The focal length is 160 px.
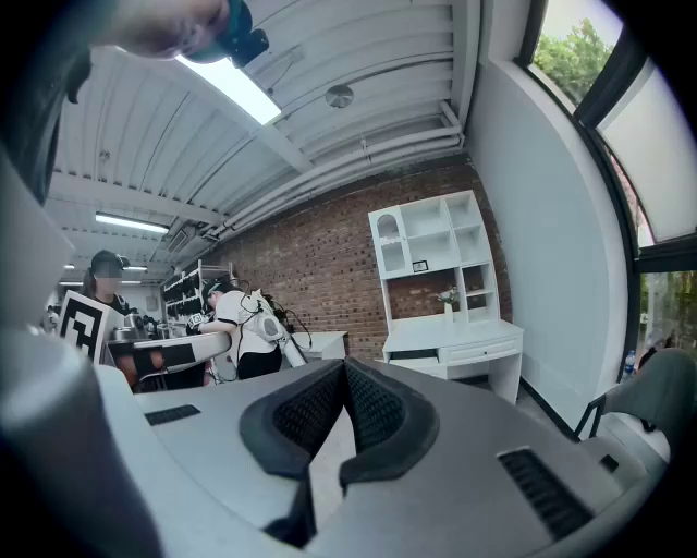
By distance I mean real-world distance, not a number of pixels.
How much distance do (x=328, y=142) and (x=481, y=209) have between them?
1888 millimetres

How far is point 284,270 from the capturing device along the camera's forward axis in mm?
2237

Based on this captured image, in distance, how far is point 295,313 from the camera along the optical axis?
2.136 meters

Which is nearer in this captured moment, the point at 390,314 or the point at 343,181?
the point at 390,314

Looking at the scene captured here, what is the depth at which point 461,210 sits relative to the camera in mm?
1413

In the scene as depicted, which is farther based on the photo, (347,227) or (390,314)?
(347,227)

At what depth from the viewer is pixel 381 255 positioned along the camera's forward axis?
4.744ft

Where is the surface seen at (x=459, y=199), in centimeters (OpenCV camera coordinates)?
(105.4, -70.0, 129.4)

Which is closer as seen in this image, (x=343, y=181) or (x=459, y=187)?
(x=459, y=187)

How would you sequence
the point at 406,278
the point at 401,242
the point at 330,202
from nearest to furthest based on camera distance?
the point at 401,242 < the point at 406,278 < the point at 330,202

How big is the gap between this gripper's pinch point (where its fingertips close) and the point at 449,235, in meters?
1.595

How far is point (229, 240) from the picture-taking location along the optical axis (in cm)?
282.4

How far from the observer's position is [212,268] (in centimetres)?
226.6

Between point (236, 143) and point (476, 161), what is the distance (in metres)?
2.653

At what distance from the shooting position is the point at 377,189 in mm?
1816

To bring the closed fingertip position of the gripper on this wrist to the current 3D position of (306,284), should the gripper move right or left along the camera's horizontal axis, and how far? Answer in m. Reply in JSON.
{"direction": "left", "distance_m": 0.515}

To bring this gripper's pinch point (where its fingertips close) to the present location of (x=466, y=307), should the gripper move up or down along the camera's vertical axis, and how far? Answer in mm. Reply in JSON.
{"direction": "down", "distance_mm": 227}

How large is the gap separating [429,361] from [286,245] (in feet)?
7.078

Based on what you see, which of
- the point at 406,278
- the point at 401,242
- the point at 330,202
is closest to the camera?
the point at 401,242

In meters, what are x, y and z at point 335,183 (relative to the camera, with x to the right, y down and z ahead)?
(-0.132, -1.108, 1.855)

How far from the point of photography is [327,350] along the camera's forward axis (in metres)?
1.397

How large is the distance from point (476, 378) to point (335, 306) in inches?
68.77

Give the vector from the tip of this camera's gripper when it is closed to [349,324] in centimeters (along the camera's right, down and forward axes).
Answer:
(3.3, 52.5, 175.5)

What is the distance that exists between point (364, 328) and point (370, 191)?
161.6 centimetres

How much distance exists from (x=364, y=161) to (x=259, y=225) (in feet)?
6.314

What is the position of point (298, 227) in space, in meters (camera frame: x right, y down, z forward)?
(-0.665, -0.657, 2.191)

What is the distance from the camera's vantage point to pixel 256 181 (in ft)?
6.585
